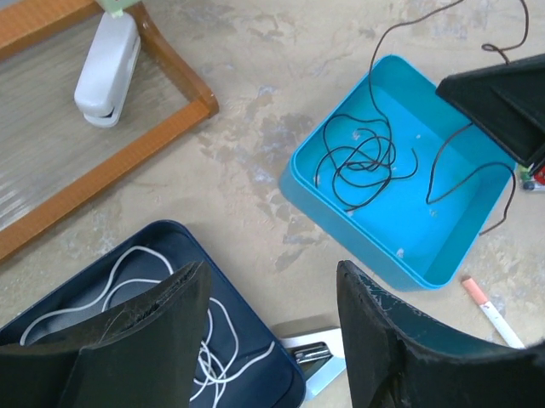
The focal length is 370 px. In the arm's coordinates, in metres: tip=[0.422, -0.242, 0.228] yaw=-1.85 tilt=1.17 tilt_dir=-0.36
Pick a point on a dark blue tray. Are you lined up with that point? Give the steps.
Dark blue tray: at (269, 386)
Going straight down, the gripper lands at: (240, 300)
Error right in the image ≈ 0.032 m
Error up in the image ≈ -0.070 m
Image right, in the arm's axes = (cos(yaw), sin(yaw)) = (cos(-1.85), sin(-1.85)) = (-0.276, -0.961)
Image up, in the arm's axes = (-sin(yaw), cos(yaw)) = (0.961, -0.276)
Move = error right · image right + error up · image up = 0.032 · (-0.276, -0.961) + (-0.070) · (0.961, -0.276) = (-0.076, -0.011) m
Goal = tip + move = (0.422, -0.242) + (-0.076, -0.011) = (0.346, -0.253) m
Length of the move = √((-0.076)² + (-0.011)²) = 0.077 m
Lined up (within 0.02 m)? 0.077 ≥ 0.02, so no
